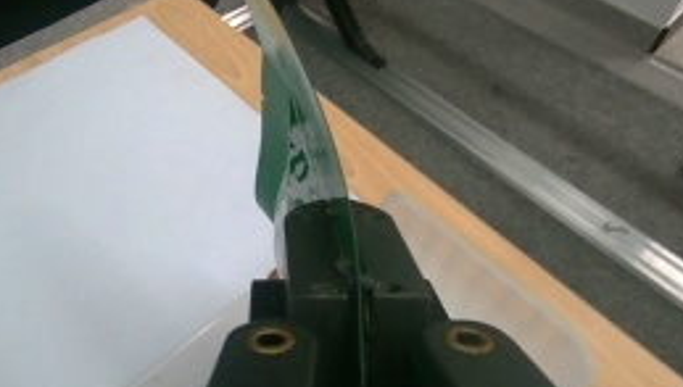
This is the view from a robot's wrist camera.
(1) Looking at this photo, what's the depth of the spot at column 628, row 222?
Solution: 1.246 m
(2) Looking at this photo, what's the depth of the spot at column 563, row 6?
Solution: 1.661 m
(3) Looking at this photo, what's the depth of the spot at column 665, row 3?
Solution: 1.495 m
